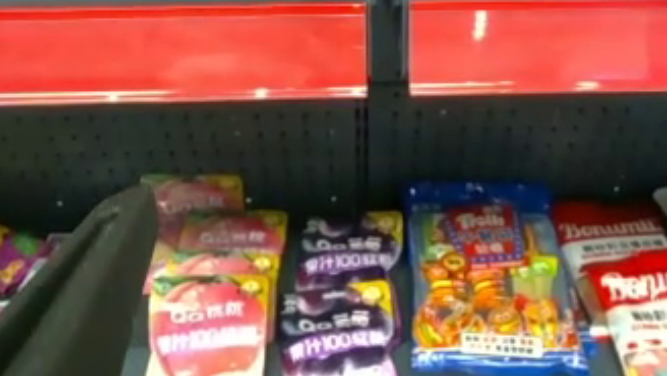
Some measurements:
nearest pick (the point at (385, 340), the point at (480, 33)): The point at (480, 33)
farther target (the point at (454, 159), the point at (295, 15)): The point at (454, 159)
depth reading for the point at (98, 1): 11.1 in
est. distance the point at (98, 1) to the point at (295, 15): 3.2 in
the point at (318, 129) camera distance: 27.8 in
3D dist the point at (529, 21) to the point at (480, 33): 0.8 in
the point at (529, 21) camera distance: 10.9 in
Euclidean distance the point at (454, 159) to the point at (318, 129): 6.2 in
